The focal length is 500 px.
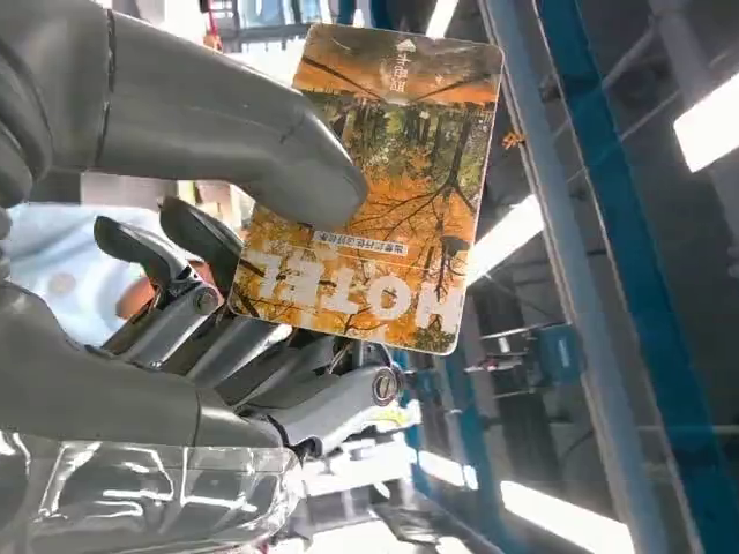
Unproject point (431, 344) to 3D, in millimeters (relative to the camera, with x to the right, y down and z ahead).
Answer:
(14, 16, 117)

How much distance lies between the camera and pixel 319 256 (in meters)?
0.120

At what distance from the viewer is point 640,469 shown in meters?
2.163

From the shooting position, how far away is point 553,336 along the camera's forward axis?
2188mm

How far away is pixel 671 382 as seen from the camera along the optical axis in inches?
79.88

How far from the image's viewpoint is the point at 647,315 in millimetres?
2085

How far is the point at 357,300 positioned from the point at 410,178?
0.032m

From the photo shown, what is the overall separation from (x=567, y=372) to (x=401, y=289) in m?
2.231

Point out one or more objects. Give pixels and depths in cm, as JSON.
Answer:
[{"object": "card", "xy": [383, 185], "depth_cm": 12.0}]

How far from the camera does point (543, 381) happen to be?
221.1 cm

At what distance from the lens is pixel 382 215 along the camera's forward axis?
0.391 feet

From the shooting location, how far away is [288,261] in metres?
0.122

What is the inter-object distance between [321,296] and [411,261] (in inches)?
0.90

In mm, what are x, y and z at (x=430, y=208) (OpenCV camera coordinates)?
(14, -16, 119)
